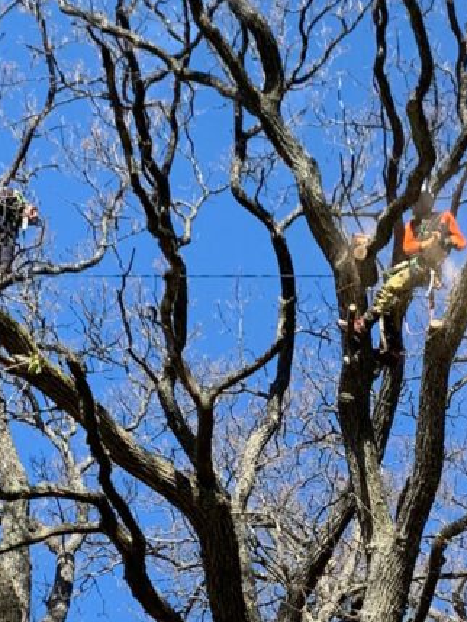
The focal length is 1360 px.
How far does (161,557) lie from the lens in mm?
8290

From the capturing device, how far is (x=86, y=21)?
6.67 m

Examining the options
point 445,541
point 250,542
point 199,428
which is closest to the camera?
point 199,428

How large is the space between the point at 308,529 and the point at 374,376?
174cm

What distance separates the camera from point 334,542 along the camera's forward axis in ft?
23.3

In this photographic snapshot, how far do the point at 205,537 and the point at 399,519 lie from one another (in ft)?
3.52

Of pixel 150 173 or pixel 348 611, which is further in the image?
pixel 348 611

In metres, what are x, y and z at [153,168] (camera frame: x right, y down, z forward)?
(-0.32, -0.57, 5.59)

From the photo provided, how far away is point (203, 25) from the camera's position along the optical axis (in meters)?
6.25

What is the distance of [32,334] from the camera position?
5640mm

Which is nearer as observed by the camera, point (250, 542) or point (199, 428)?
point (199, 428)

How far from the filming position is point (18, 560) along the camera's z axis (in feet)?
23.6

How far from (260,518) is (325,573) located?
1.64 ft

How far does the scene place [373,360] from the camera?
20.3ft

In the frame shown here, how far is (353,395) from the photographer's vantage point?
6.15 meters

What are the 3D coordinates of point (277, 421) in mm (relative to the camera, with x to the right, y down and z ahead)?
(231, 579, 7123)

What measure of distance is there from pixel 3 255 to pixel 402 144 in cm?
248

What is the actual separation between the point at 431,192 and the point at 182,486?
1.92 m

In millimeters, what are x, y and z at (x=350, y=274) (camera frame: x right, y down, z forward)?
(523, -162, 6087)

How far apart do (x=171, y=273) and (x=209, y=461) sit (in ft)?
2.39

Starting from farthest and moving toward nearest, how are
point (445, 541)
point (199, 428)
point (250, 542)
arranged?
1. point (250, 542)
2. point (445, 541)
3. point (199, 428)

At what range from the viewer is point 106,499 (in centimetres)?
503

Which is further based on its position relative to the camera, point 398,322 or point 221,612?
point 398,322
